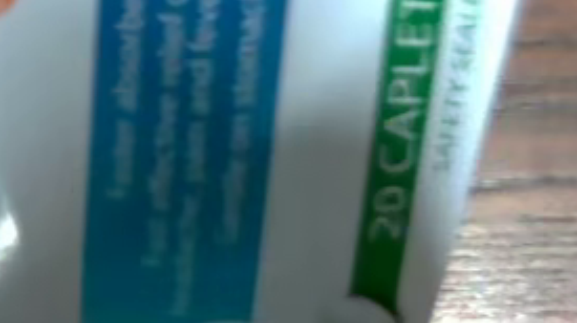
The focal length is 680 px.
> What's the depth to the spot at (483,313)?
0.102 m.
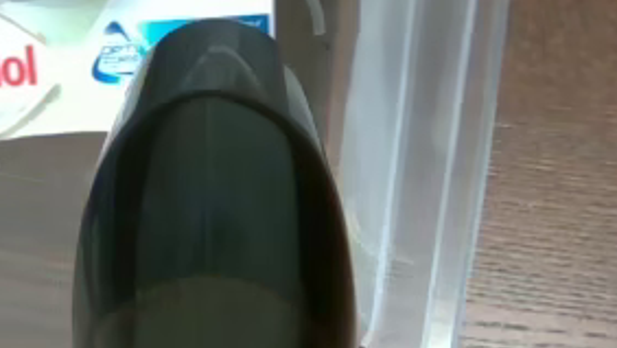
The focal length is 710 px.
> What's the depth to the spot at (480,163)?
0.260 m.
